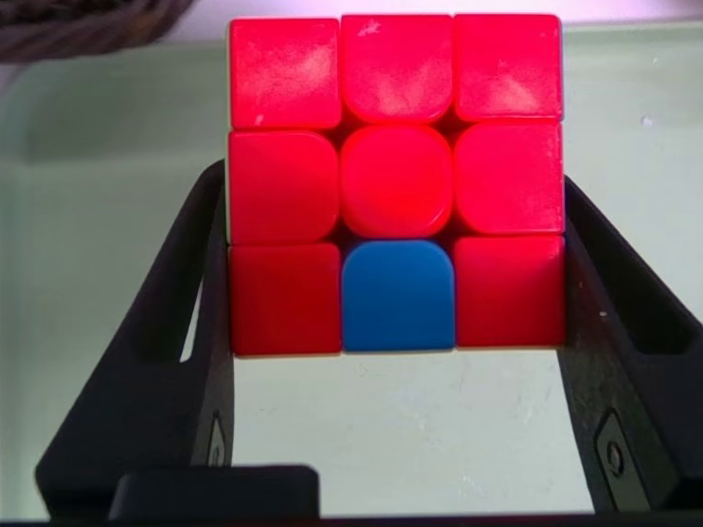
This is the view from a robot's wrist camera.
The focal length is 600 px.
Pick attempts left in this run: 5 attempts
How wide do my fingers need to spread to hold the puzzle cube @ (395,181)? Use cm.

5.9

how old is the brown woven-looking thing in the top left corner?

I can't tell its age from the photo.

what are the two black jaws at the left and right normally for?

They're normally used to grip and hold objects.

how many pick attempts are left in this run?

There are 5 attempts left.

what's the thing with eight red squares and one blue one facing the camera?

It's a 3x3 puzzle cube, like a Rubik's cube.

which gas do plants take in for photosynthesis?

Carbon dioxide

